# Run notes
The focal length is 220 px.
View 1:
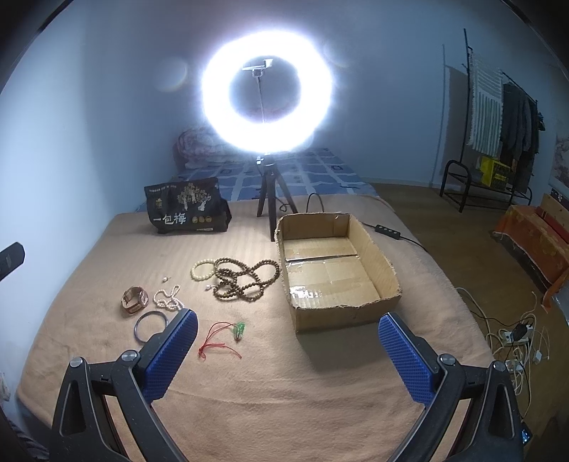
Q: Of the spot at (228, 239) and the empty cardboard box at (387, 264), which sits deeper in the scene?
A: the spot at (228, 239)
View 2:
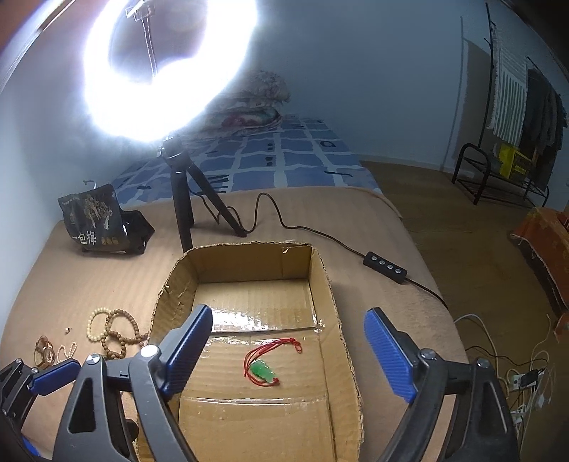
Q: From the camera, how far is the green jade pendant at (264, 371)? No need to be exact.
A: 198 mm
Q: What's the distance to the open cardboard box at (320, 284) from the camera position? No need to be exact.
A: 236 mm
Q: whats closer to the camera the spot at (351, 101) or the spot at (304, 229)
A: the spot at (304, 229)
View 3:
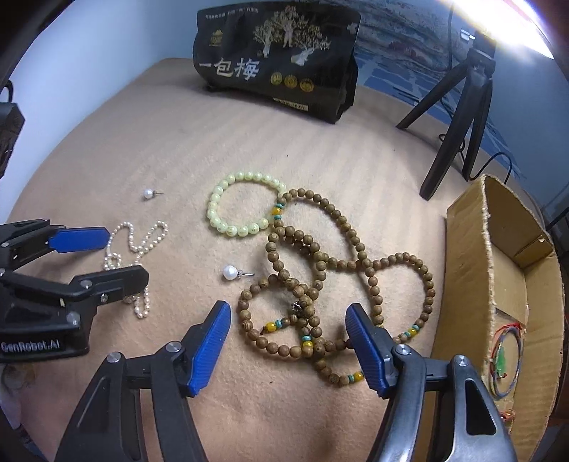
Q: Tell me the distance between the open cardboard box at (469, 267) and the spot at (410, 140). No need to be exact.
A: 206 mm
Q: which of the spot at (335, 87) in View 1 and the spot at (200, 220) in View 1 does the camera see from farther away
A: the spot at (335, 87) in View 1
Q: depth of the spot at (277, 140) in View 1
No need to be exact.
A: 435 mm
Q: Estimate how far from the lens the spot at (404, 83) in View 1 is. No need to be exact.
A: 1268 mm
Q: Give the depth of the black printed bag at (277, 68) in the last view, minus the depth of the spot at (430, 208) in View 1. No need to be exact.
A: -1247 mm
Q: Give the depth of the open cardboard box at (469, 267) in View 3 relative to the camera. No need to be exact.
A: 102 mm
